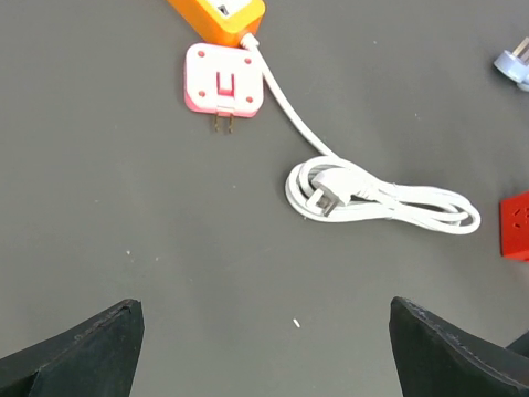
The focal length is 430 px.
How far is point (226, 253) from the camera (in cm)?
34.5
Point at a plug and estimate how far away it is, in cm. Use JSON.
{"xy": [512, 64], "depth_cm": 45.1}
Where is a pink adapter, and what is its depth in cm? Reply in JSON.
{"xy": [223, 76], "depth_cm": 35.5}
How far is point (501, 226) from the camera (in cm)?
43.5
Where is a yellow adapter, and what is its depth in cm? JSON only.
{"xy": [223, 14], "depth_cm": 35.0}
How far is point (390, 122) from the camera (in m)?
0.42
